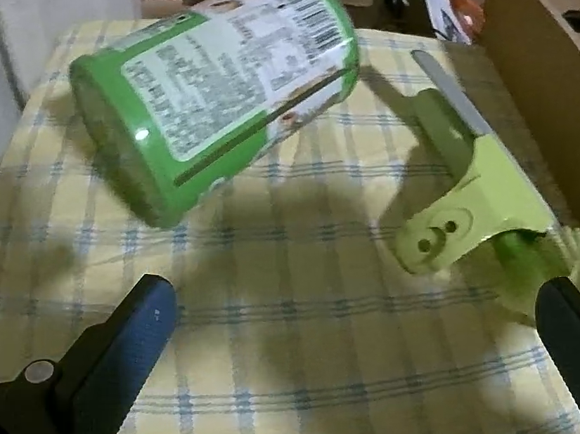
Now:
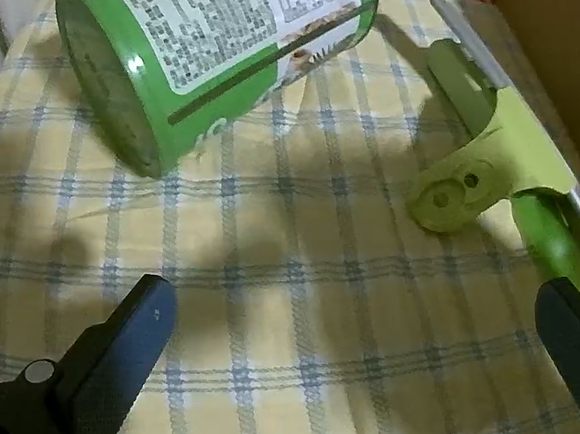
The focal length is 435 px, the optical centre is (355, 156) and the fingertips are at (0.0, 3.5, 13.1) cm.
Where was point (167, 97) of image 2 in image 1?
[171, 164]
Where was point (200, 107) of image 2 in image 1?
[200, 171]
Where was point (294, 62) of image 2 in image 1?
[283, 124]
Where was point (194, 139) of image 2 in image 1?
[197, 196]
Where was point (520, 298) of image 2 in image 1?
[498, 330]
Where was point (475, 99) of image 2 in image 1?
[456, 146]
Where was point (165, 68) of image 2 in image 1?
[168, 140]
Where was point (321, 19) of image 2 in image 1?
[306, 84]
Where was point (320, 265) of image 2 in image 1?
[311, 303]
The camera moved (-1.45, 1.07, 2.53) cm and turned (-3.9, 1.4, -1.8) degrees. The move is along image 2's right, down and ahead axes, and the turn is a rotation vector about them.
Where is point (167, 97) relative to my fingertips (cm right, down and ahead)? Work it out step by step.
In image 1: (171, 164)
Lens distortion: too large to triangulate
Estimated depth ≈ 15.0 cm
Right of the camera ≈ -7.0 cm
Down from the camera ≈ -2.2 cm
From the fingertips = (right, down, depth) - fingertips = (-7.0, -2.2, 15.0) - (0.0, 3.5, 13.1) = (-7.0, -5.7, 1.9) cm
Between the fingers? no
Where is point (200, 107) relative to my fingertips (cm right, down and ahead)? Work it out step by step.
In image 1: (200, 171)
Lens distortion: too large to triangulate
Estimated depth ≈ 16.6 cm
Right of the camera ≈ -6.2 cm
Down from the camera ≈ -2.0 cm
From the fingertips = (right, down, depth) - fingertips = (-6.2, -2.0, 16.6) - (0.0, 3.5, 13.1) = (-6.2, -5.5, 3.5) cm
Between the fingers? no
